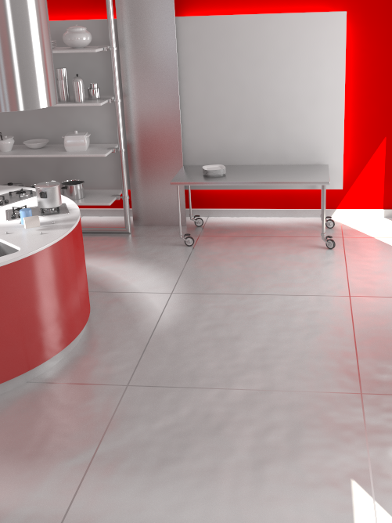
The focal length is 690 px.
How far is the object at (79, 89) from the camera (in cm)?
690.7
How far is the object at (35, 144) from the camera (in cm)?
739.9
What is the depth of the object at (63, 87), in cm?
696.5
